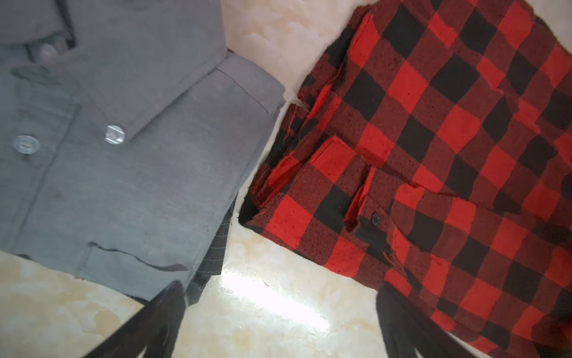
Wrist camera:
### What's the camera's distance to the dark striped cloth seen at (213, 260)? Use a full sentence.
The camera is separated from the dark striped cloth seen at (213, 260) by 0.196 m.

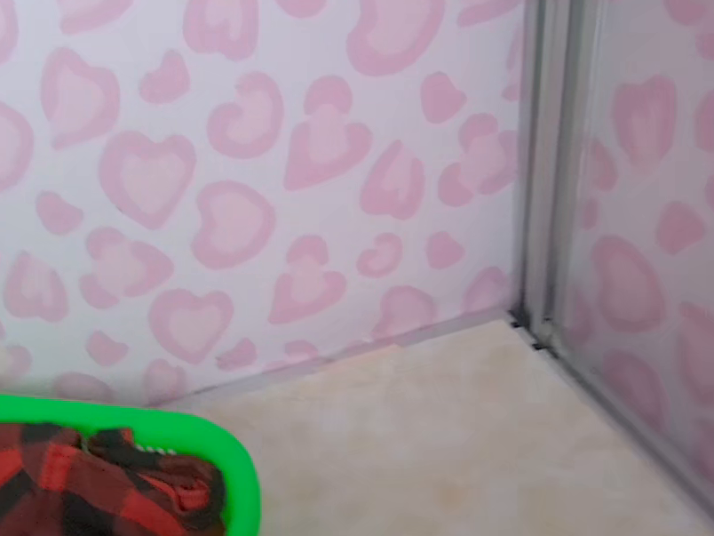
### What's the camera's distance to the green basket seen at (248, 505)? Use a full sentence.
The camera is separated from the green basket seen at (248, 505) by 0.303 m.

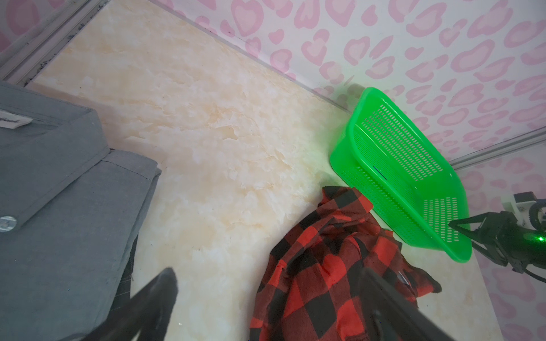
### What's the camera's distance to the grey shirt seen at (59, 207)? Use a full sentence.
The camera is separated from the grey shirt seen at (59, 207) by 0.181 m.

